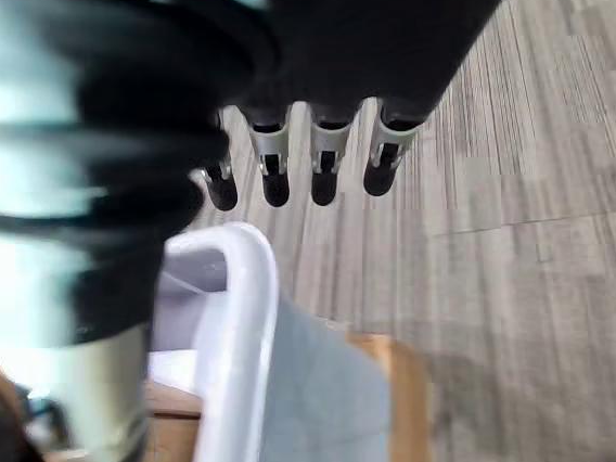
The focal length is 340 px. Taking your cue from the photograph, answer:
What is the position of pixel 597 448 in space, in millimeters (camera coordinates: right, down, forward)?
(370, 280, 459)

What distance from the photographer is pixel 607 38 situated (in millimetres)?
638

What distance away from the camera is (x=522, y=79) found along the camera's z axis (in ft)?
2.26

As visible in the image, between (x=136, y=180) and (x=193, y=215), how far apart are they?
20 millimetres

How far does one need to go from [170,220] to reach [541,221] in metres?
0.66

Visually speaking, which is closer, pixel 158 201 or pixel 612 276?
pixel 158 201

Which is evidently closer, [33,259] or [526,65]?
[33,259]

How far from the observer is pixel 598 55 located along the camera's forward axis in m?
0.64

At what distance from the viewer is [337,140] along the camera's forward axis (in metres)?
0.16

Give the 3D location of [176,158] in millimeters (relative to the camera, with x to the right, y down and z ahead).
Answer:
(-25, -14, 64)

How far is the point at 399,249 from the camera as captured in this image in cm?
68.5

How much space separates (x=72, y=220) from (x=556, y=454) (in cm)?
63.5

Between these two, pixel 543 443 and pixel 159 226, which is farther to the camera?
pixel 543 443

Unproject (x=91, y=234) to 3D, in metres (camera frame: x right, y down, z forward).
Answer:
(-0.039, 0.001, 0.058)

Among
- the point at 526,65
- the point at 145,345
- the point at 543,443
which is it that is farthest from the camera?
the point at 526,65

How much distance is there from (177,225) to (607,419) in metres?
0.62

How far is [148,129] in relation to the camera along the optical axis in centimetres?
5.8

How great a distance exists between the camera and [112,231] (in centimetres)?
6.0

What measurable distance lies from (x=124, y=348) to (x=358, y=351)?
41.6cm

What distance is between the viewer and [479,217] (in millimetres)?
637

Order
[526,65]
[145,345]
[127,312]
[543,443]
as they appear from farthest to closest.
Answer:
[526,65] > [543,443] > [145,345] > [127,312]

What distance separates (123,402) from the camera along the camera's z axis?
10.5cm

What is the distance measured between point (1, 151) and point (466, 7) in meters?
0.09
